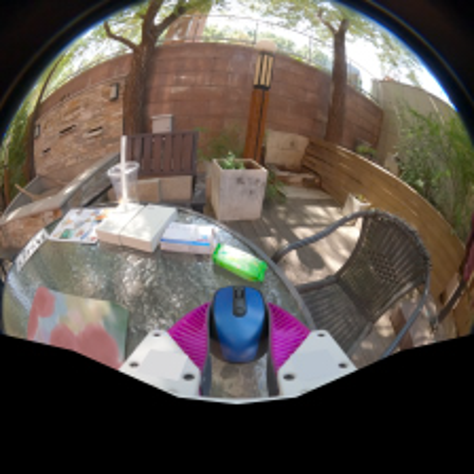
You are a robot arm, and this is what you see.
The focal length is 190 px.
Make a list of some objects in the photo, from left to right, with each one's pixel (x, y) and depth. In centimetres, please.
1. white box: [111, 227]; 31.5 cm
2. clear plastic cup: [130, 168]; 37.7 cm
3. white box: [144, 231]; 32.0 cm
4. wooden bench: [159, 155]; 93.2 cm
5. white box: [178, 238]; 32.8 cm
6. green plastic package: [227, 257]; 30.4 cm
7. white square planter: [235, 193]; 158.8 cm
8. white square planter: [352, 204]; 197.1 cm
9. gray wicker chair: [388, 261]; 54.8 cm

